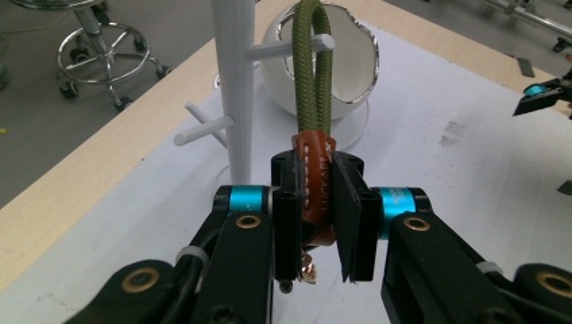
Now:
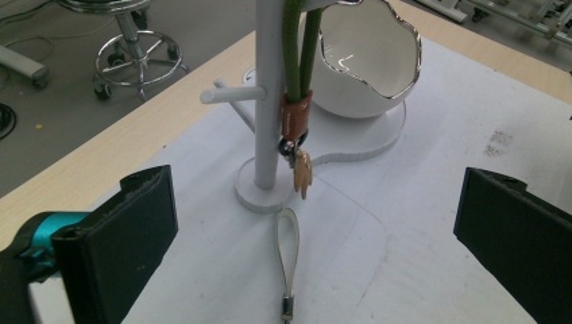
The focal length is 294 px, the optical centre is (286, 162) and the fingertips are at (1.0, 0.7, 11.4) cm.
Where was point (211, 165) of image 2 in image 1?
[189, 174]
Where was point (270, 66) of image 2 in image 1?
[235, 101]
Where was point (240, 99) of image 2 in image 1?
[212, 131]
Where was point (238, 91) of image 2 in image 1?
[208, 126]
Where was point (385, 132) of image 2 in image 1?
[349, 132]
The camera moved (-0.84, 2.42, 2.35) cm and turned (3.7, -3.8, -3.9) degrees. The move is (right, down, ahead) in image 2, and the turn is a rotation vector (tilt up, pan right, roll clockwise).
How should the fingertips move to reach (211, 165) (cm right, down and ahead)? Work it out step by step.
Match in image 1: (189, 174)
Lens distortion: small
With the camera's turn undone = (189, 174) rotated by (-3.7, 3.8, 3.9) degrees = (209, 187)
Shift in y = 187 - 165 = 22 px
Pixels from centre = 187 - 162 = 25 px
Depth = (focal length · move down - pixels from centre · move ahead) / shift = (294 · 2.42 - 25 · 2.35) / 22 = (711.48 - 58.75) / 22 = 652.73 / 22 = 29.7 cm
Right of the camera = (x - centre x) · depth / focal length = (211 - 286) · 29.7 / 294 = -7.6 cm
Down from the camera = (y - centre y) · depth / focal length = (165 - 162) · 29.7 / 294 = 0.3 cm
Offset = (right, down, depth) - fingertips = (-7.6, 0.3, 29.7) - (1.0, 0.7, 11.4) = (-8.6, -0.4, 18.3) cm
Is that point where the fingertips would close? no
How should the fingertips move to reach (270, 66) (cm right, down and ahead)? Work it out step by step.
Match in image 1: (235, 101)
Lens distortion: small
With the camera's turn undone = (235, 101) rotated by (-3.7, 3.8, 3.9) degrees = (259, 118)
Shift in y = 118 - 66 = 52 px
Pixels from centre = 118 - 162 = -44 px
Depth = (focal length · move down - pixels from centre · move ahead) / shift = (294 · 2.42 - (-44) · 2.35) / 52 = (711.48 - (-103.4)) / 52 = 814.88 / 52 = 15.7 cm
Right of the camera = (x - centre x) · depth / focal length = (270 - 286) · 15.7 / 294 = -0.9 cm
Down from the camera = (y - centre y) · depth / focal length = (66 - 162) · 15.7 / 294 = -5.1 cm
Offset = (right, down, depth) - fingertips = (-0.9, -5.1, 15.7) - (1.0, 0.7, 11.4) = (-1.9, -5.8, 4.3) cm
Is that point where the fingertips would close? no
